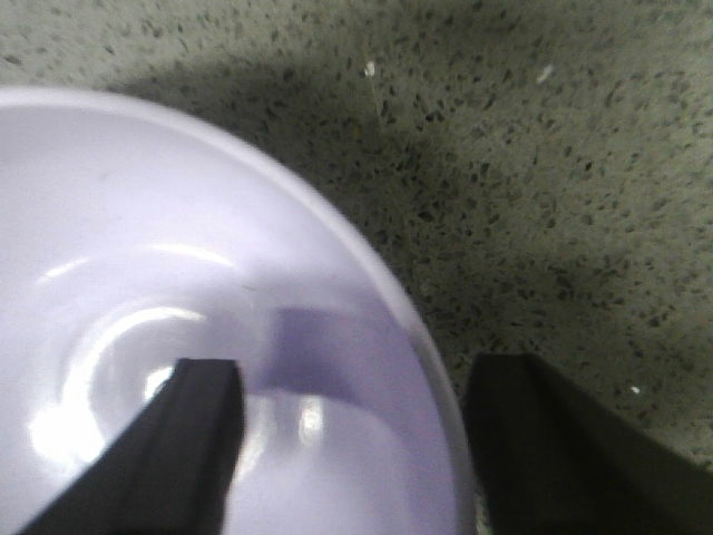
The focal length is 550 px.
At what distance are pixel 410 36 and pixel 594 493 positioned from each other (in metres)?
0.103

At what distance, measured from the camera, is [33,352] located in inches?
5.44

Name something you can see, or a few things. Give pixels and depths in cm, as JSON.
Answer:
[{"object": "lavender bowl", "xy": [134, 279], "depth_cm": 13.9}]

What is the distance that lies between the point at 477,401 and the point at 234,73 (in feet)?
0.306

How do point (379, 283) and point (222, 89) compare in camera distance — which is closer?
point (379, 283)

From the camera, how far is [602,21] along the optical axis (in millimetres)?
128

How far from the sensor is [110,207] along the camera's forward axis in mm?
124

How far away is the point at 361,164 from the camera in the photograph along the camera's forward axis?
0.133 m

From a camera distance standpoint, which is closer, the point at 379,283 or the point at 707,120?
the point at 379,283

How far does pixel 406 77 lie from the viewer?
13.1 centimetres

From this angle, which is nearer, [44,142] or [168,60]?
[44,142]

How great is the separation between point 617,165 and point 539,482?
85 mm

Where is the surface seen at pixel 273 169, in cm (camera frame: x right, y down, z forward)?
(-1.3, -1.3, 8.9)

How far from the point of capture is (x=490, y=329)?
0.135 meters

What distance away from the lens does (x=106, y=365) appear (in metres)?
0.142

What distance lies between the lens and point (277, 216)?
0.115 metres

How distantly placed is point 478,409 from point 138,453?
57 mm

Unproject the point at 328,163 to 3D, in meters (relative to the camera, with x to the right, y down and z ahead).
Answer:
(-0.007, -0.021, 0.134)
